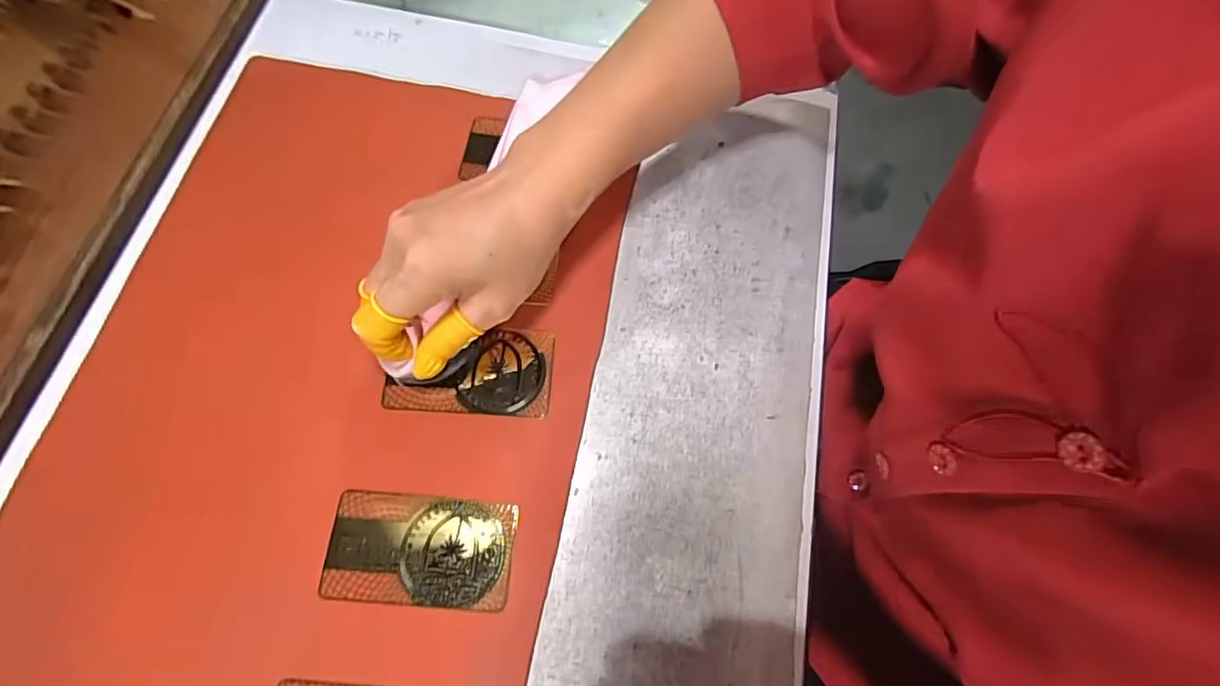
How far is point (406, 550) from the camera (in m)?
0.270
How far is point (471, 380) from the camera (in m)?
0.296
